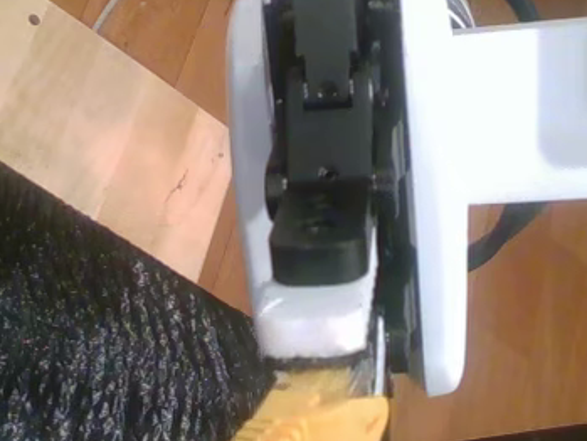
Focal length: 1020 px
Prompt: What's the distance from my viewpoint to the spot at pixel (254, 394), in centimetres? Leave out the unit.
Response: 62.9

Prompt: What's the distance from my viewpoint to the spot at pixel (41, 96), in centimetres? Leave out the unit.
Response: 71.2

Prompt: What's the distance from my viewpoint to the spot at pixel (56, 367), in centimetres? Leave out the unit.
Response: 54.4

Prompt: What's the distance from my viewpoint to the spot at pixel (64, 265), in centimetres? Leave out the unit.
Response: 56.3

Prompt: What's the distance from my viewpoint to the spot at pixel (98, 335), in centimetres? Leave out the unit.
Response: 56.6

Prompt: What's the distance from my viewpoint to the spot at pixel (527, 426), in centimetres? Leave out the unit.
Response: 226.2

